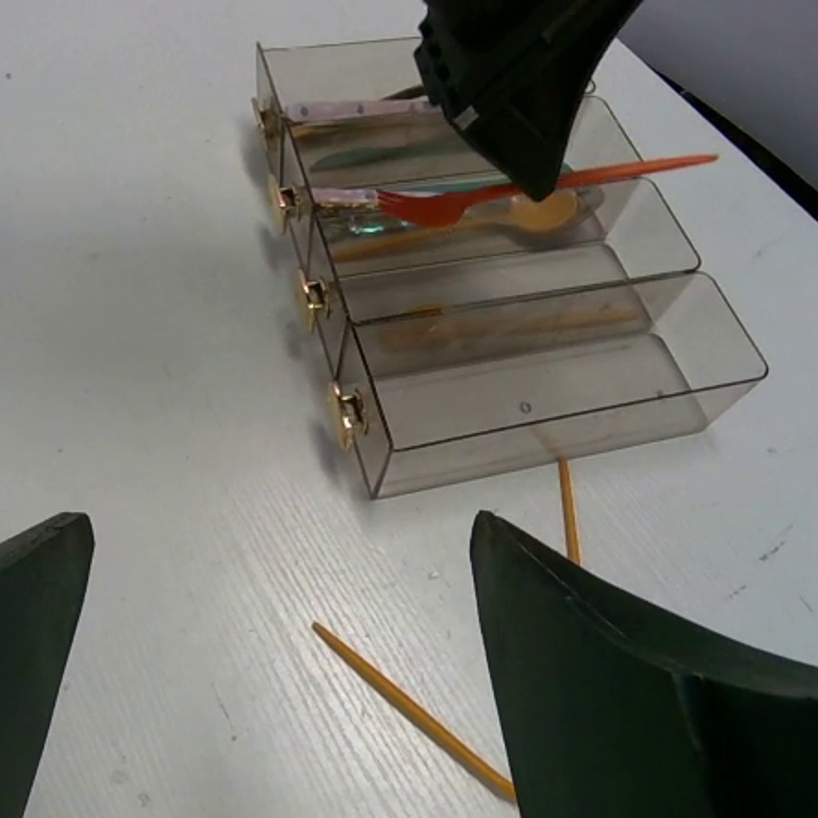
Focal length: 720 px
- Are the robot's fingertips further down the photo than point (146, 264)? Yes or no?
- yes
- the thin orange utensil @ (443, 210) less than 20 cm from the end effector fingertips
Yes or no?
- no
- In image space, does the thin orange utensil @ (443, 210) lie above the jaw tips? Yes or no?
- yes
